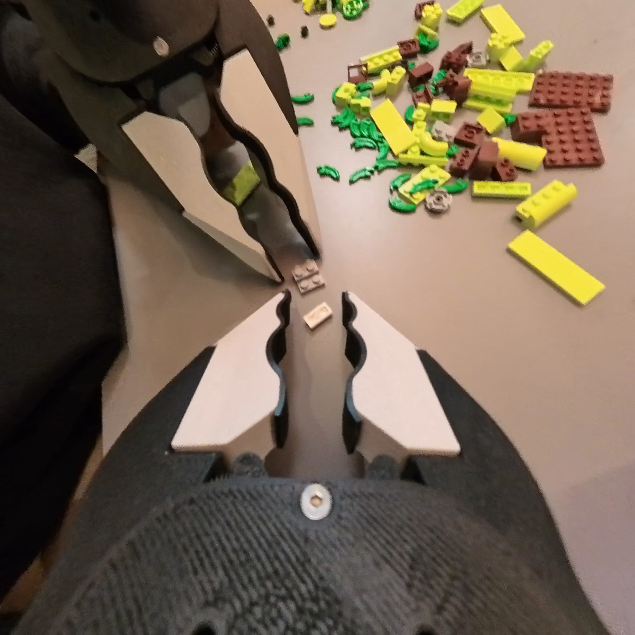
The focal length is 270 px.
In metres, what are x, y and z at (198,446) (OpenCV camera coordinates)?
(-0.028, 0.031, 0.063)

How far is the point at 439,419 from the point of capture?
6.9 centimetres

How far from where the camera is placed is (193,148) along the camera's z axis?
0.129m

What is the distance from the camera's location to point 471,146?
0.609 feet

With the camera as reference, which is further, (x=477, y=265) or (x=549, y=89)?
(x=549, y=89)

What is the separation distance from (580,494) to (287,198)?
0.662 feet

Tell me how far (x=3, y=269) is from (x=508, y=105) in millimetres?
340

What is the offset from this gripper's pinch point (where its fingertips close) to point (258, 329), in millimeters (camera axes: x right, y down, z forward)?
(-23, 19, -50)

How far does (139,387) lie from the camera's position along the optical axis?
163 mm

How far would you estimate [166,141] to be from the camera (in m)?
0.124

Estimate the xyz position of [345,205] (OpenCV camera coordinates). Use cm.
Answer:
(2.0, -7.9, 18.6)

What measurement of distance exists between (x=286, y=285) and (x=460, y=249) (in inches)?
4.34

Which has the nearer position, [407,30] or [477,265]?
[477,265]

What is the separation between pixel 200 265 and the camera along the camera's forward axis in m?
0.186

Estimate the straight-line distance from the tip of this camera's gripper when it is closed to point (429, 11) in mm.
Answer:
268

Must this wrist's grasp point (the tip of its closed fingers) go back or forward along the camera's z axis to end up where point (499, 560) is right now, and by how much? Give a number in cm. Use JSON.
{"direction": "back", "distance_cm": 11.0}

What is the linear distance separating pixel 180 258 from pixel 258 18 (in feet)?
0.451

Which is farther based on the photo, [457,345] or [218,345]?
[457,345]

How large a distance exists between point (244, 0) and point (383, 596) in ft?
0.676

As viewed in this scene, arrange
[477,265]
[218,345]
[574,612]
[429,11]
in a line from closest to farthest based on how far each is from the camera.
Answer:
[574,612] → [218,345] → [477,265] → [429,11]

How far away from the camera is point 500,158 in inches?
6.89

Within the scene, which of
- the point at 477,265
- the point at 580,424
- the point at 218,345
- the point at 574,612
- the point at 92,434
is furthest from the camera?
the point at 92,434

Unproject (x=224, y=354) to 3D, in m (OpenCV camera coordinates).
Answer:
(-0.032, 0.012, 0.090)

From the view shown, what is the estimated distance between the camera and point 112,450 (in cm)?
6.2

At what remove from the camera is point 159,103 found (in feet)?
0.427

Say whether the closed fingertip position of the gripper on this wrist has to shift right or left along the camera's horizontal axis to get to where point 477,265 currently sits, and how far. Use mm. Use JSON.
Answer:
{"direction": "right", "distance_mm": 95}

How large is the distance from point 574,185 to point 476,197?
5.7cm
